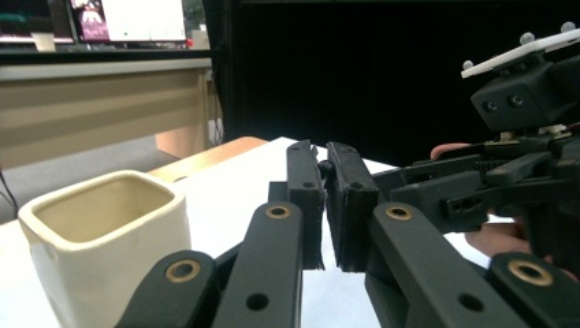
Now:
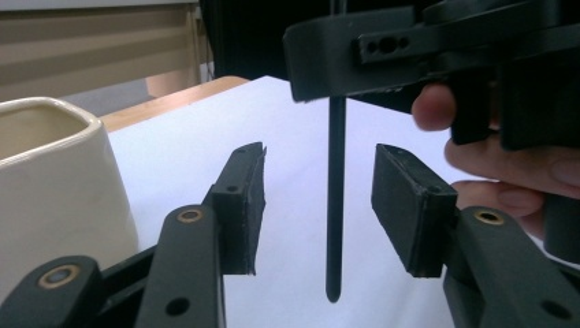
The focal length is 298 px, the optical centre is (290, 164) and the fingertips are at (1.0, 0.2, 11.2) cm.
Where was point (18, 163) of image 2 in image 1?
[135, 228]
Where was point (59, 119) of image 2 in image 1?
[139, 188]
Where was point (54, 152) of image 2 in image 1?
[158, 218]
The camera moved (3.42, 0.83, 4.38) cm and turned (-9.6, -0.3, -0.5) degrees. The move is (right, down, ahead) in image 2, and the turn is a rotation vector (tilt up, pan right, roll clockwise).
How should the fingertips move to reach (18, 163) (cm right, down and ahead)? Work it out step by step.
Same point in image 1: (135, 228)
Lens distortion: small
Corrected for the turn = (135, 228) rotated by (9.6, 0.3, 0.5) degrees = (140, 176)
Shift in x = 140 − 18 = 122 px
Pixels from centre = 140 − 290 = -150 px
Depth = (focal length × move right − pixels from centre × move ahead) / shift = (298 × 3.42 − (-150) × 4.38) / 122 = (1019.16 − (-657)) / 122 = 1676.16 / 122 = 13.7 cm
Right of the camera = (x − centre x) × depth / focal length = (18 − 290) × 13.7 / 298 = -12.5 cm
Down from the camera = (y − centre y) × depth / focal length = (163 − 164) × 13.7 / 298 = 0.0 cm
From the fingertips = (right, down, depth) − fingertips = (-12.5, 0.0, 13.7) − (1.0, 0.2, 11.2) = (-13.5, -0.2, 2.5) cm
Between the fingers? no
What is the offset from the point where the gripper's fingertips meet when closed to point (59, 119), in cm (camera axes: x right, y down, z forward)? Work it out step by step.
Same point in image 1: (139, 188)
Lens distortion: small
Corrected for the turn = (139, 188) rotated by (9.6, 0.3, 0.5) degrees = (141, 137)
Shift in x = 141 − 59 = 82 px
Pixels from centre = 141 − 290 = -149 px
Depth = (focal length × move right − pixels from centre × move ahead) / shift = (298 × 3.42 − (-149) × 4.38) / 82 = (1019.16 − (-652.62)) / 82 = 1671.78 / 82 = 20.4 cm
Right of the camera ≈ -16.0 cm
Down from the camera ≈ -3.1 cm
From the fingertips = (right, down, depth) − fingertips = (-16.0, -3.1, 20.4) − (1.0, 0.2, 11.2) = (-17.0, -3.3, 9.2) cm
Between the fingers? no
